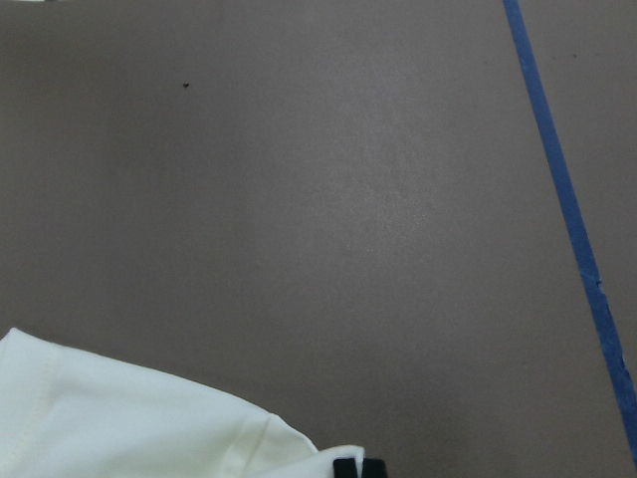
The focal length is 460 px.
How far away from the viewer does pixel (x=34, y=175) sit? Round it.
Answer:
About 26 centimeters
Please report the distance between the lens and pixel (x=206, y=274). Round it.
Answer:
About 24 centimeters
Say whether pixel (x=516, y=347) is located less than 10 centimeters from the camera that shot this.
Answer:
No
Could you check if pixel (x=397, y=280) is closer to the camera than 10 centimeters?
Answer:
No
